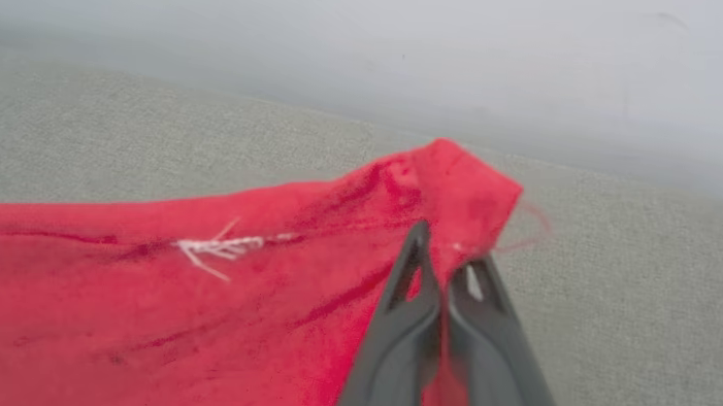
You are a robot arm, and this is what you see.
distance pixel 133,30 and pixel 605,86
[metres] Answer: 0.525 metres.
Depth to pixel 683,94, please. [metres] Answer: 0.446 metres.
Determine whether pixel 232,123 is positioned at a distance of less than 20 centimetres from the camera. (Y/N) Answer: N.
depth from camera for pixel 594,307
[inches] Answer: 12.8 inches.
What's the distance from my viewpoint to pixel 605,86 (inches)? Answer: 18.5 inches.
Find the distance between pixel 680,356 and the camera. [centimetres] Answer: 30.3 centimetres.
